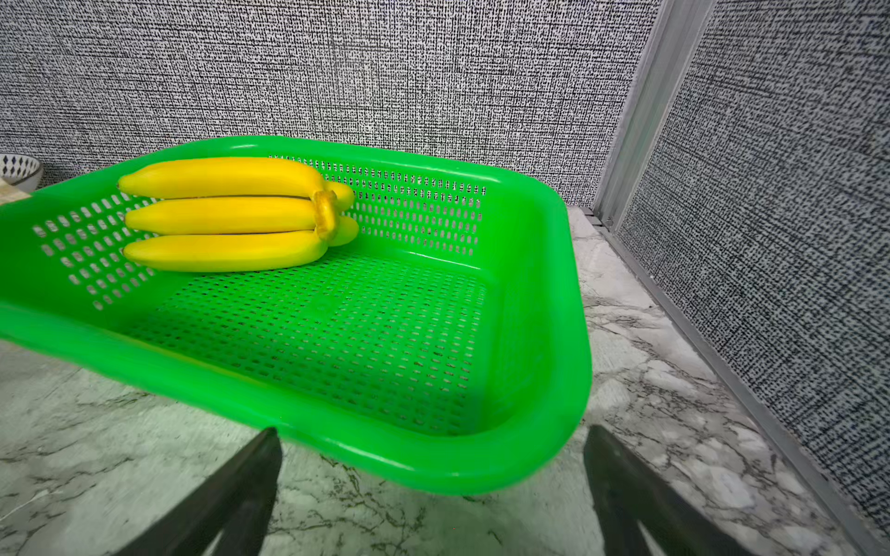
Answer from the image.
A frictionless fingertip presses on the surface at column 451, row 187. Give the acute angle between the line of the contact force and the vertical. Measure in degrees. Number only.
89
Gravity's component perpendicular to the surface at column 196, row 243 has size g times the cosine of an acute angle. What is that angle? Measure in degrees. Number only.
40
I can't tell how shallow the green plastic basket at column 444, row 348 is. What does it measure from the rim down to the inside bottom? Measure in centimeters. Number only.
10.0
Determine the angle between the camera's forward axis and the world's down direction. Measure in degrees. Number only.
53
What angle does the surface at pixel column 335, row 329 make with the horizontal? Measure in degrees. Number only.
1
